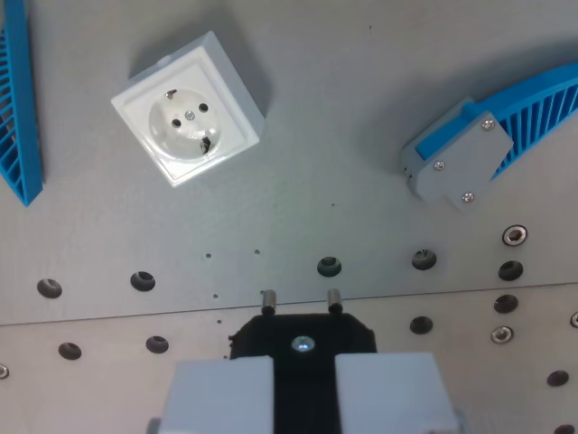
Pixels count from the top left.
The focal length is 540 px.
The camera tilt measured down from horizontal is 63°.
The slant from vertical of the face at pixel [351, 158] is 90°.
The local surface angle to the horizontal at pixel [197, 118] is 1°.
